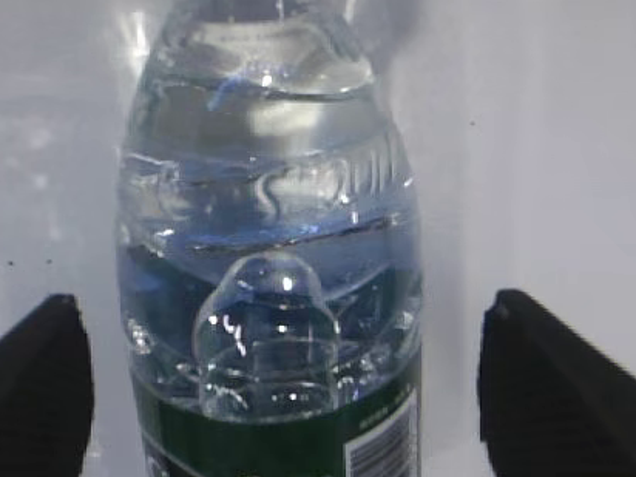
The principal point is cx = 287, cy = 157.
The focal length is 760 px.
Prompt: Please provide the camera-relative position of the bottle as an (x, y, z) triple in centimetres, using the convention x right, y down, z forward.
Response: -0.3, 1.4, 12.9

